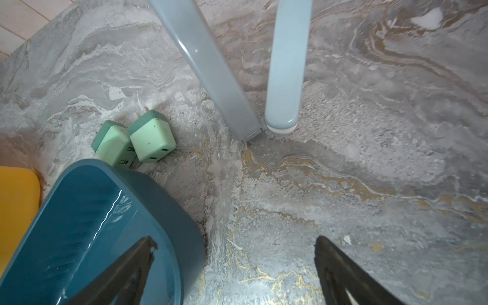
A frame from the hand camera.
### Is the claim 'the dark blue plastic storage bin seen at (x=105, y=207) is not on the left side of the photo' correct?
No.

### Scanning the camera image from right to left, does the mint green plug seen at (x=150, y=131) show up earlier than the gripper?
No.

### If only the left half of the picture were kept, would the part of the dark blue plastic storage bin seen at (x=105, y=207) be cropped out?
No.

